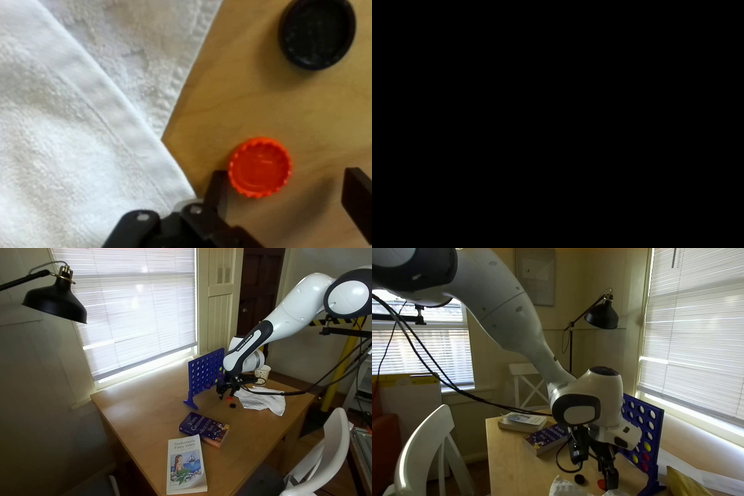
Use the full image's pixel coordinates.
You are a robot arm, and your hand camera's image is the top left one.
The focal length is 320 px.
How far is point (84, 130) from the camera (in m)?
0.130
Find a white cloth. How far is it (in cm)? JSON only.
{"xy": [57, 140], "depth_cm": 12.8}
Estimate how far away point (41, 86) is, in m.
0.118
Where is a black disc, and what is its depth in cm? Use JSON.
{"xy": [317, 30], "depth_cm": 13.0}
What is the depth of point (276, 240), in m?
0.185
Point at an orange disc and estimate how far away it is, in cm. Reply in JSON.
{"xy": [259, 168], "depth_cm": 15.6}
